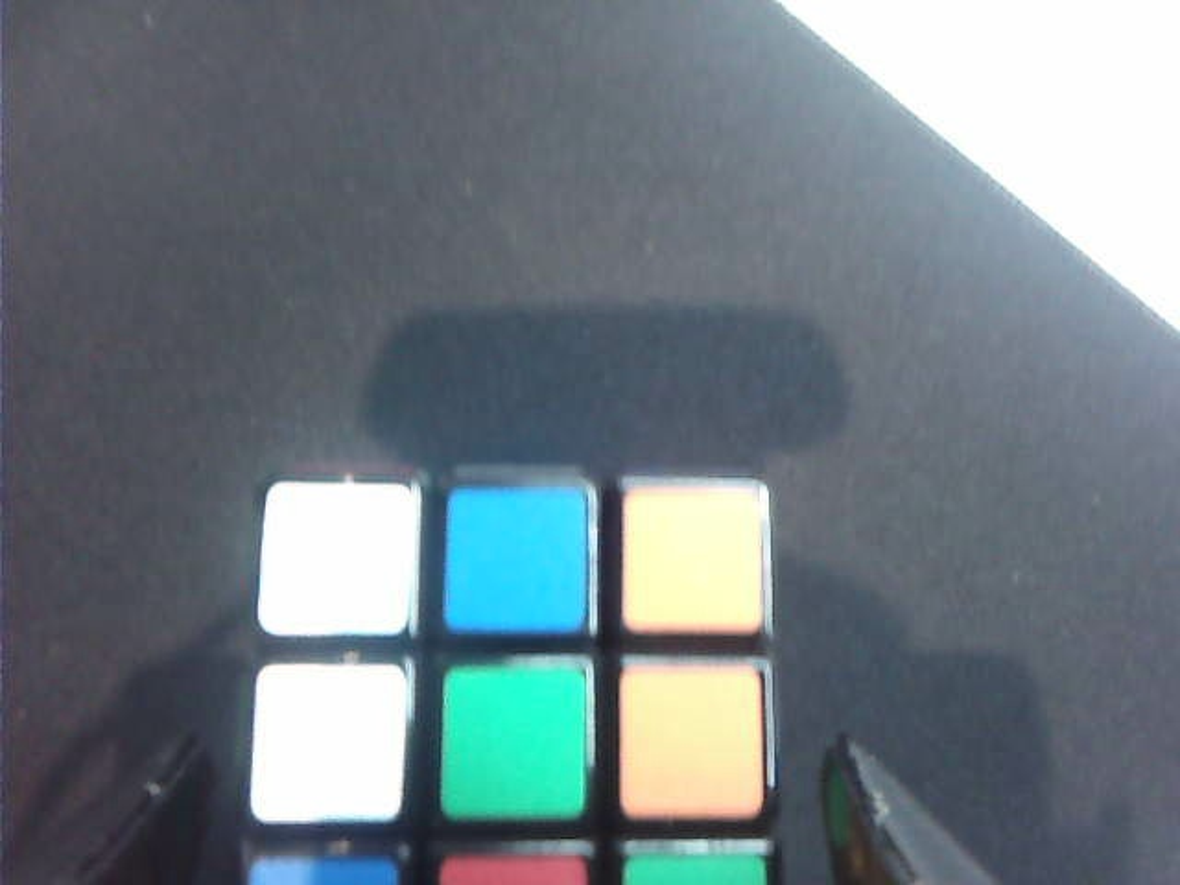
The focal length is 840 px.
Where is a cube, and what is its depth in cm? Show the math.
Pixel: (517, 666)
Endpoints: (517, 659), (517, 819)
Size in pixels = 819 - 659 = 160 px
Actual size: about 1.6 cm
Depth = focal length * actual size / size in pixels = 840 * 1.6 / 160 = 8.4 cm
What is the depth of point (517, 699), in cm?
8.9
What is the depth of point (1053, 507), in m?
0.150
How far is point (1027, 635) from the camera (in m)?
0.147
